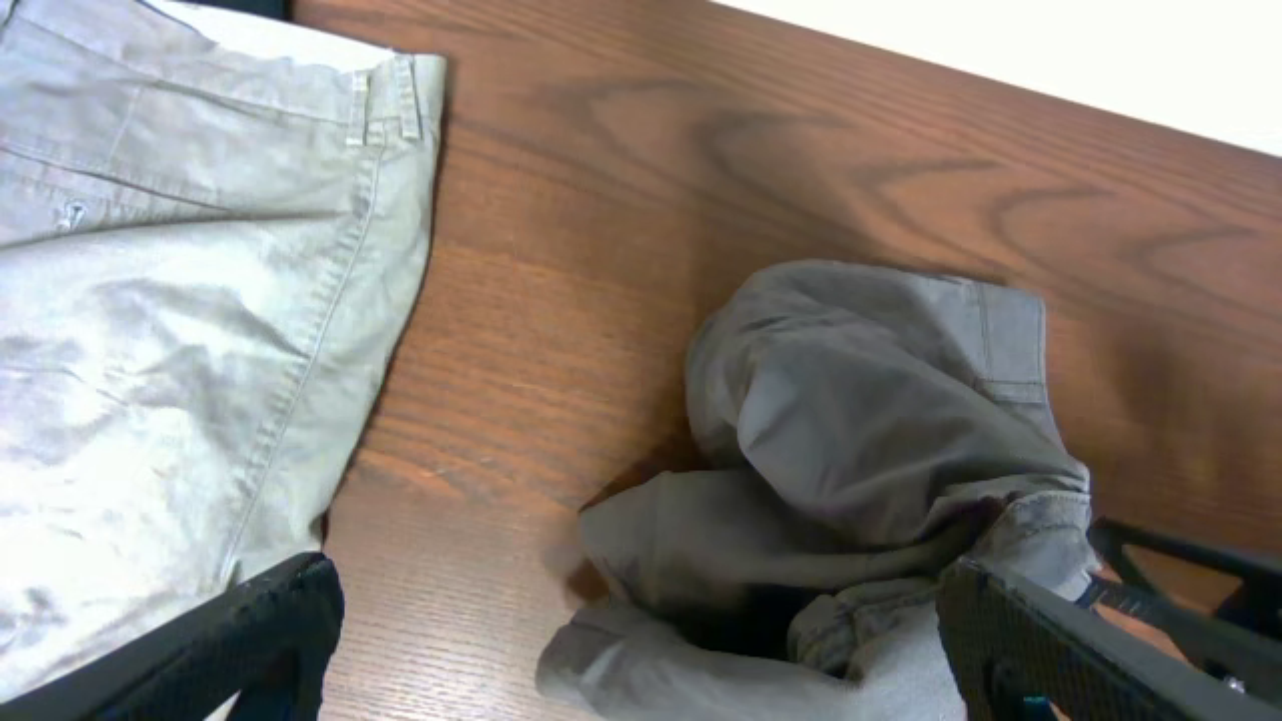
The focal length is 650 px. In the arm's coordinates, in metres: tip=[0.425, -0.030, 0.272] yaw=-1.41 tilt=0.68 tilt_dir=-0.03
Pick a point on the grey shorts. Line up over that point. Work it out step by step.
Grey shorts: at (215, 171)
Spot straight below the gripper: (567, 521)
Error right in the picture: about -0.197 m
Error up in the picture: about 0.183 m
Picture right, in the arm's axes = (cos(yaw), sin(yaw)) = (cos(-1.41), sin(-1.41)) = (0.160, -0.987)
Picture up, in the arm's axes = (-sin(yaw), cos(yaw)) = (0.987, 0.160)
Move = error right * picture right + error up * picture up = -0.197 * (0.160, -0.987) + 0.183 * (0.987, 0.160) = (0.149, 0.224) m
New position = tip + move = (0.425, -0.030) + (0.149, 0.224) = (0.574, 0.194) m
Length of the move = sqrt(0.149^2 + 0.224^2) = 0.269 m
Lined up to begin with (within 0.02 m)? 0.269 >= 0.02, so no
